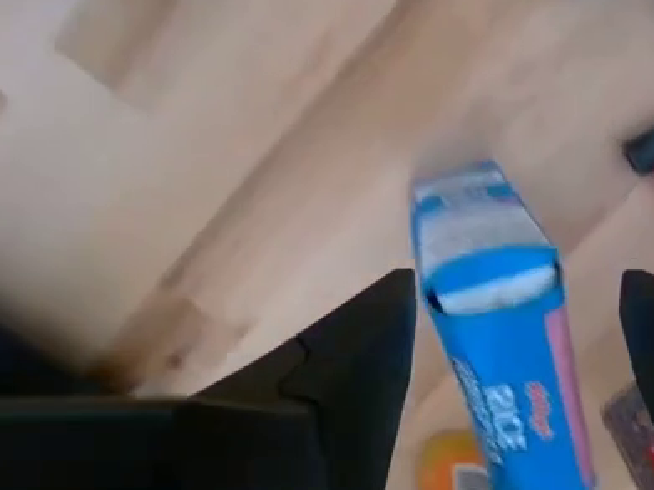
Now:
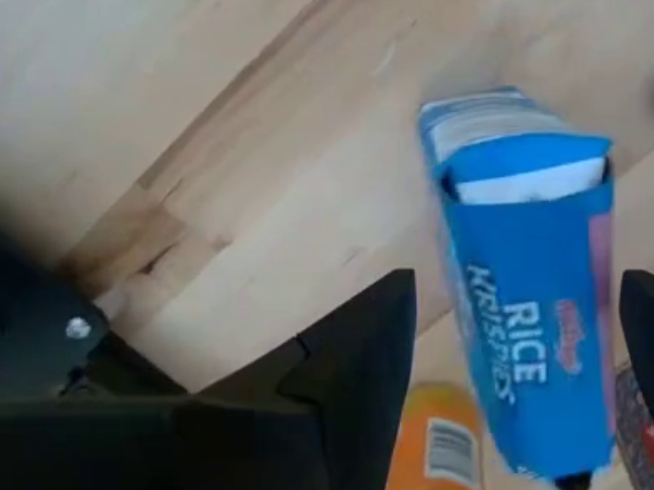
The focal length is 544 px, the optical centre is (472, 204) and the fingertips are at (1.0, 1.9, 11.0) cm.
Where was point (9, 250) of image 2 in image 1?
[48, 361]
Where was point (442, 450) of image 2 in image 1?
out of view
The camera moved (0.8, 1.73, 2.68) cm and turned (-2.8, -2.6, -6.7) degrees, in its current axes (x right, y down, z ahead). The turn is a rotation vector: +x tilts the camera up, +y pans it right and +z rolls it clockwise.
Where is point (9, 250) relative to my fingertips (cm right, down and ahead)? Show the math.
In image 1: (48, 361)
Lens distortion: small
With the camera's turn undone = (48, 361) rotated by (2.8, 2.6, 6.7) degrees = (77, 281)
Parallax in x = 77 - 9 = 68 px
Pixels from centre = 77 - 472 = -395 px
Depth = (focal length * move right - pixels from centre * move ahead) / parallax = (544 * 0.8 - (-395) * 2.68) / 68 = (435.2 - (-1058.6)) / 68 = 1493.8 / 68 = 22.0 cm
Right of the camera: about -19.0 cm
Down from the camera: about 1.9 cm
From the fingertips = (right, down, depth) - fingertips = (-19.0, 1.9, 22.0) - (1.0, 1.9, 11.0) = (-20.0, 0.0, 11.0) cm
Between the fingers? no
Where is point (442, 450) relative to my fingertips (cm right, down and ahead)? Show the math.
In image 1: out of view, so can't triangulate
Depth: about 22.9 cm
Right of the camera = (x - centre x) * depth / focal length = (442 - 472) * 22.9 / 544 = -1.3 cm
Down from the camera = (y - centre y) * depth / focal length = (450 - 204) * 22.9 / 544 = 10.4 cm
From the fingertips = (right, down, depth) - fingertips = (-1.3, 10.4, 22.9) - (1.0, 1.9, 11.0) = (-2.3, 8.5, 11.9) cm
Between the fingers? no
